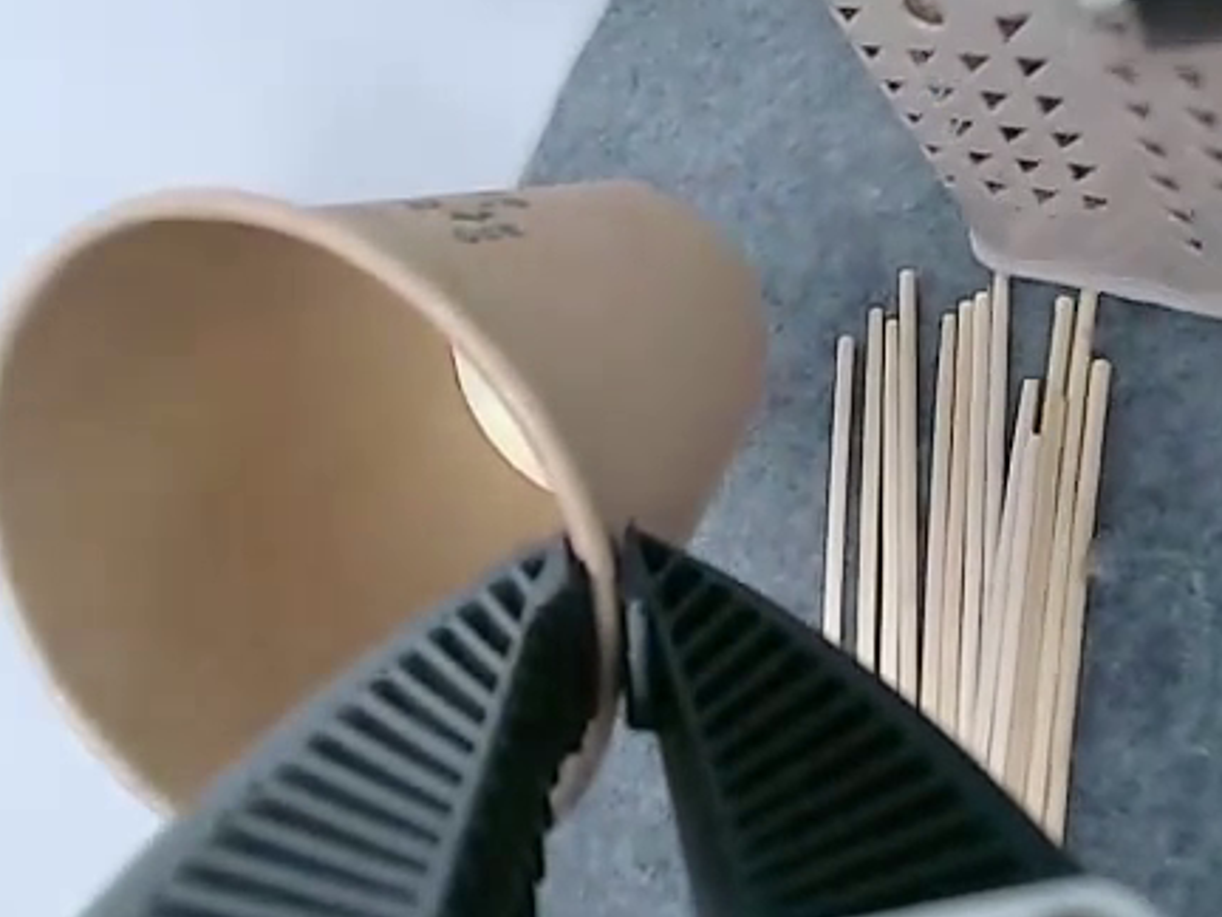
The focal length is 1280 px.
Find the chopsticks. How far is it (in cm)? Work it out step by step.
Pixel: (963, 499)
Edges: (828, 536), (1087, 563)
Apparent size = sqrt((1087 - 828)**2 + (563 - 536)**2) = 260 px
Physical size ~ 7.0 cm
Depth = focal length * physical size / apparent size = 1280 * 7.0 / 260 = 34.5 cm
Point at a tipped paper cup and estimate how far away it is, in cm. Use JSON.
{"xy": [244, 474], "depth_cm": 17.9}
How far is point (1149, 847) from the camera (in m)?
0.315
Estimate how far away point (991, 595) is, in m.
0.348
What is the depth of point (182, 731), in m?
0.157
